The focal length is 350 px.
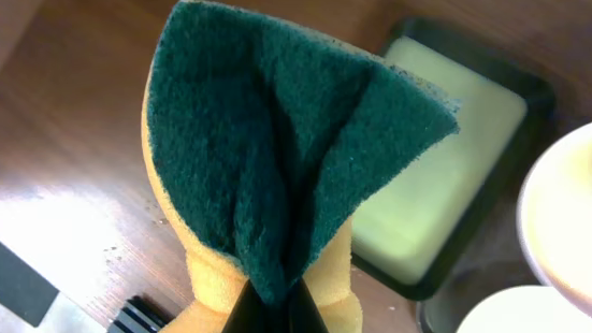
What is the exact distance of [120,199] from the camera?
17.64 inches

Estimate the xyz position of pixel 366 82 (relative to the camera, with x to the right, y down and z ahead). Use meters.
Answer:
(0.017, -0.020, 0.086)

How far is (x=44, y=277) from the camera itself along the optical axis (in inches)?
17.68

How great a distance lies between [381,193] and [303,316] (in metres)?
0.36

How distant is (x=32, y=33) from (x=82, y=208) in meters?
0.26

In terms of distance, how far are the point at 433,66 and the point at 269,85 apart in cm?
38.9

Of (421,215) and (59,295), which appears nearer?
(421,215)

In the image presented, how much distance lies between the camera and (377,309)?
0.41 meters

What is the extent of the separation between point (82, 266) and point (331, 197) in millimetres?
482

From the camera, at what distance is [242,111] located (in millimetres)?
85

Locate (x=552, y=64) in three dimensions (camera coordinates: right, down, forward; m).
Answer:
(0.295, -0.117, 0.415)

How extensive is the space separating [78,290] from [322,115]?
497 mm

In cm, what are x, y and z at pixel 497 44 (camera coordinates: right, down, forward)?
(23.8, -14.4, 42.2)

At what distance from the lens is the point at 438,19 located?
43.1 centimetres

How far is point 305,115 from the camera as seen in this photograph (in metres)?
0.09

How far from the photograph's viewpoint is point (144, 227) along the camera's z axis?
1.451ft

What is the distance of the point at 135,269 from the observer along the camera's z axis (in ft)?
1.44

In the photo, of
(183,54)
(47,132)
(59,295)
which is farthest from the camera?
(59,295)

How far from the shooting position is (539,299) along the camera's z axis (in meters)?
0.39

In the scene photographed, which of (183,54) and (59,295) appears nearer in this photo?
(183,54)

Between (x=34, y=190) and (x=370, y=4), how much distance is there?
1.671 ft

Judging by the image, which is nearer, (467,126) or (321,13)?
(467,126)

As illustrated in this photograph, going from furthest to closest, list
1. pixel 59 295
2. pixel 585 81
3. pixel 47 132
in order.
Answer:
pixel 59 295 > pixel 47 132 > pixel 585 81
